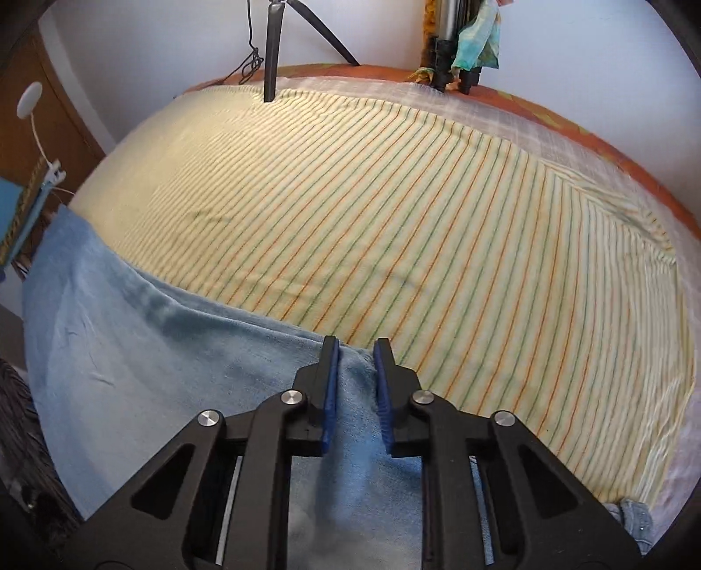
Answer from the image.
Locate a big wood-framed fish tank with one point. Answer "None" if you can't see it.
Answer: None
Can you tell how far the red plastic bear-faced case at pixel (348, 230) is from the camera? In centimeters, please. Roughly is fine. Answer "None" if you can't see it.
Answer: None
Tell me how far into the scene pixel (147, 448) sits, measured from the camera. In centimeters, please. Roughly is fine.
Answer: 10cm.
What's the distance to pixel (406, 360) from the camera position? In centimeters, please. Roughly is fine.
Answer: 12cm.
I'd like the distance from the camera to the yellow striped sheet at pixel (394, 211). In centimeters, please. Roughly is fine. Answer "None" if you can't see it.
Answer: 17cm.
